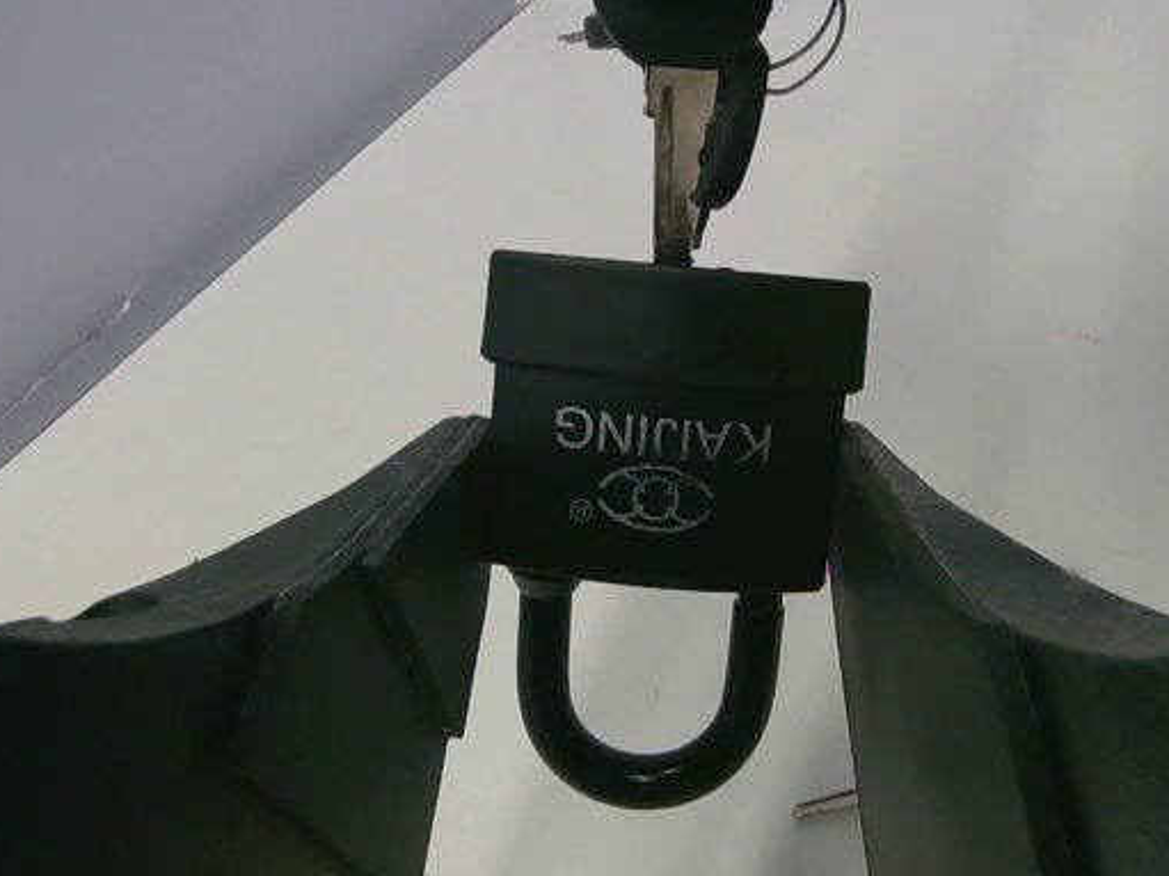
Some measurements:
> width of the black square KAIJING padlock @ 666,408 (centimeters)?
5.0 cm
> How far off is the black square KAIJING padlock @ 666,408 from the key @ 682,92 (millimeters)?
45 mm
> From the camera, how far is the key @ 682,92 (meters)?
0.129 m
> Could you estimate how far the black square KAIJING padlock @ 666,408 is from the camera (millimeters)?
129 mm
